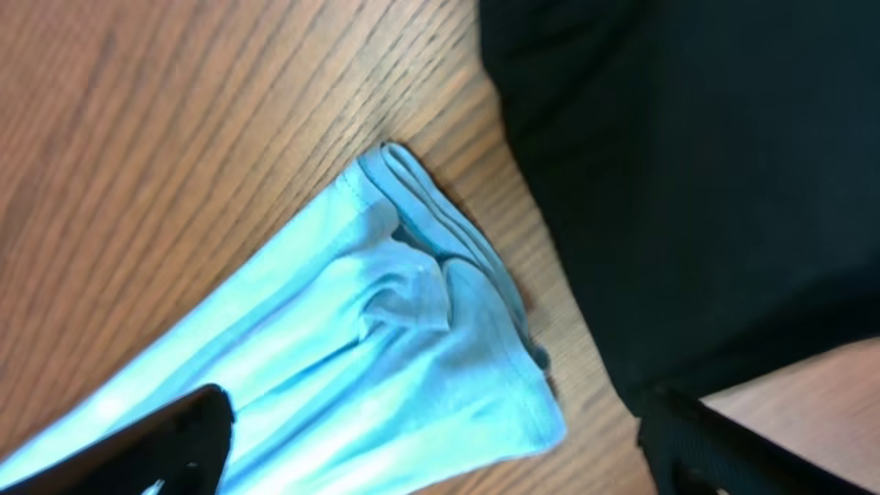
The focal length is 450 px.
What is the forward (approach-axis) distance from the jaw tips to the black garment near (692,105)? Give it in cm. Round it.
12
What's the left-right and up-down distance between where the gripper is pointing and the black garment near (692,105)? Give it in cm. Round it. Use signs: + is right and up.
[10, 5]
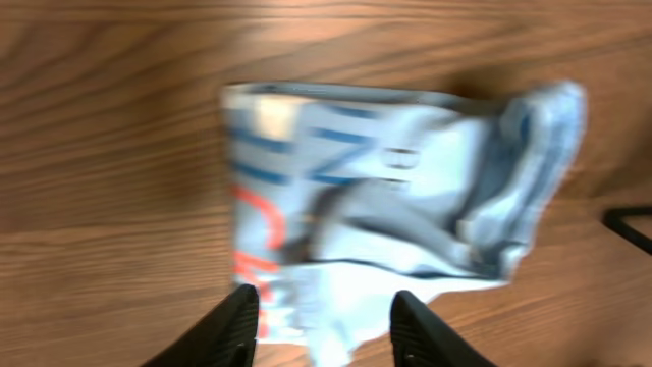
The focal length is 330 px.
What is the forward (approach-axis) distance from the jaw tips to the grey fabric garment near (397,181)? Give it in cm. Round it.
13
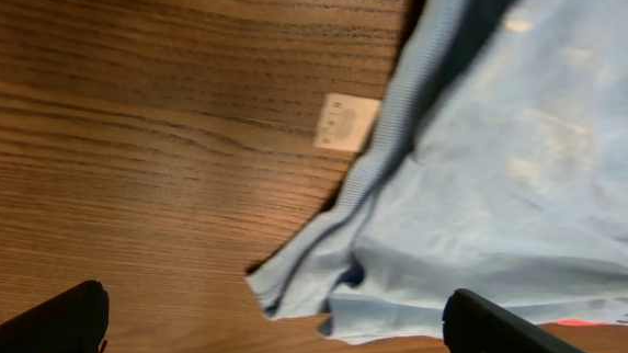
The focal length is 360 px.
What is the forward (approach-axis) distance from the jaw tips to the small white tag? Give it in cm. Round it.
8
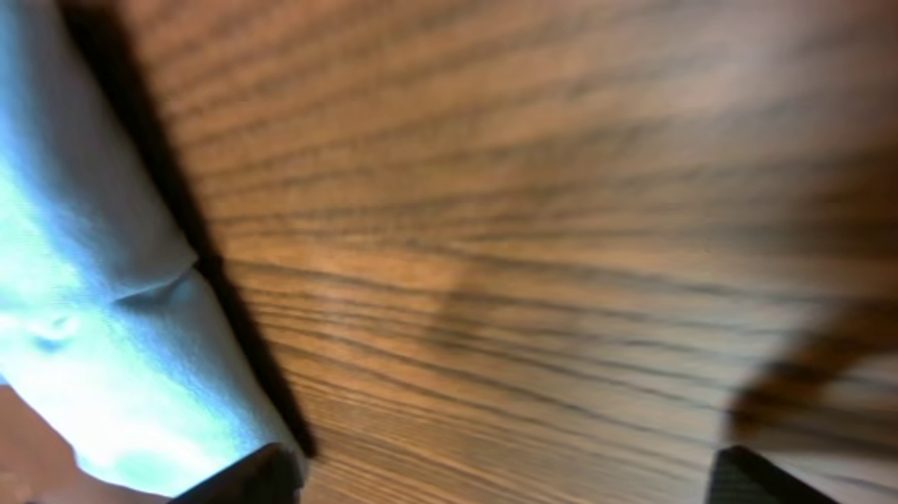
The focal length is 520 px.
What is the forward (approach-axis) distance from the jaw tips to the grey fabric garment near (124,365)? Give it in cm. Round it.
6
